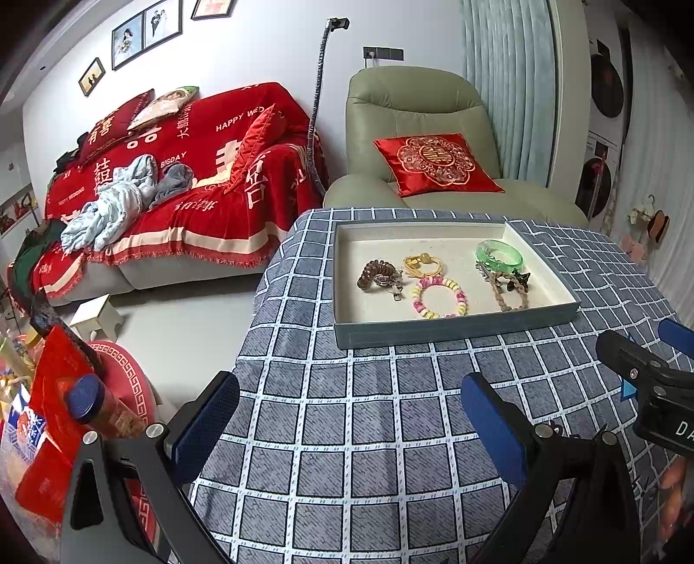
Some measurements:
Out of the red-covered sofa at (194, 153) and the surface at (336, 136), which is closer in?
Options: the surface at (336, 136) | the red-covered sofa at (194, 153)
the red-covered sofa at (194, 153)

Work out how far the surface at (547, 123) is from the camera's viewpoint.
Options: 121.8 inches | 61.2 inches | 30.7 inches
30.7 inches

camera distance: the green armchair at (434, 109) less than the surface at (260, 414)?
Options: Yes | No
No

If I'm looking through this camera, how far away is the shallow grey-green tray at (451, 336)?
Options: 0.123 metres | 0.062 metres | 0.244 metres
0.244 metres

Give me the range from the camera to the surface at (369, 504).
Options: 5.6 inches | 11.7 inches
5.6 inches

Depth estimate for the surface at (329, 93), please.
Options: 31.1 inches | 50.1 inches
50.1 inches

